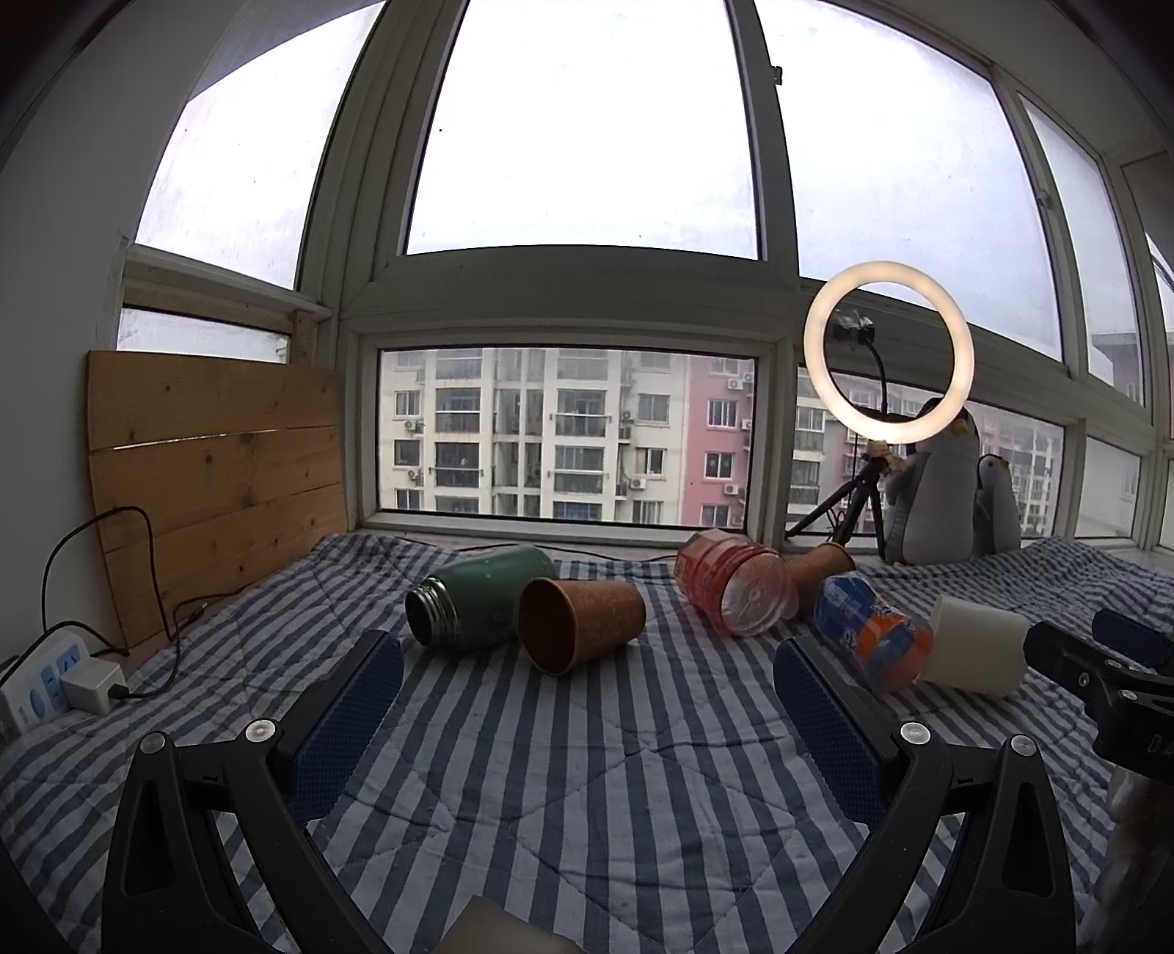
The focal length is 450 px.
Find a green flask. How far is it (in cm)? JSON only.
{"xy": [477, 599], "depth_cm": 32.8}
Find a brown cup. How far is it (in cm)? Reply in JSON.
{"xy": [579, 623], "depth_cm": 29.7}
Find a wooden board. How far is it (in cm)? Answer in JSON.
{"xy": [212, 470], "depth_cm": 36.9}
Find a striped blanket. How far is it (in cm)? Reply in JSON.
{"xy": [587, 770], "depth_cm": 21.6}
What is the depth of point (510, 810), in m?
0.182
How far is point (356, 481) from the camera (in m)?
0.688
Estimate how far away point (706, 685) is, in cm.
30.4
